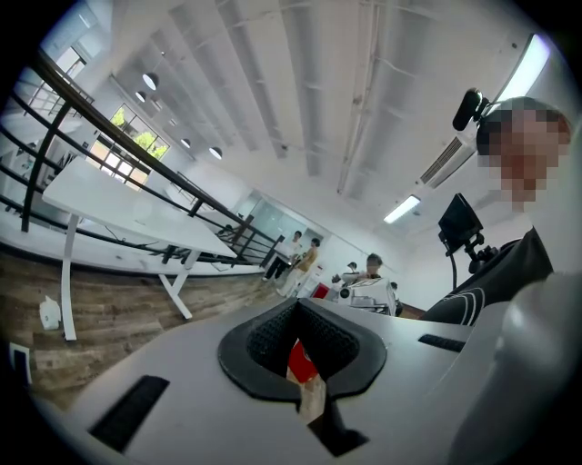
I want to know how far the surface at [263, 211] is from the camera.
683.3 centimetres
